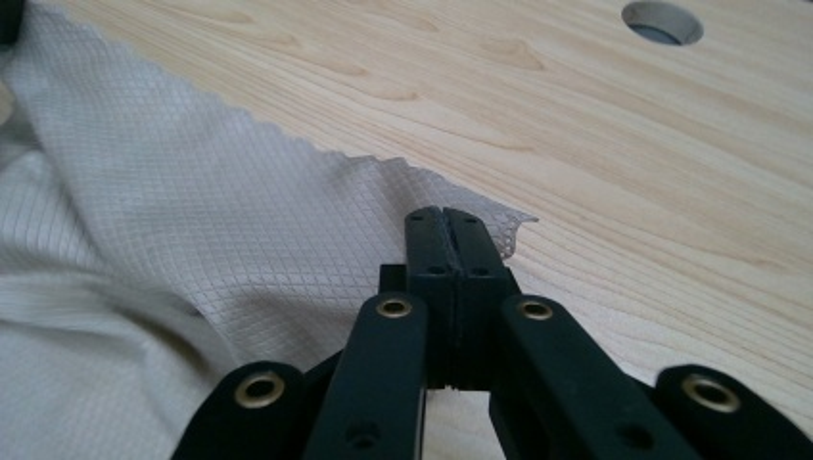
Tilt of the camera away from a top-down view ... 32°
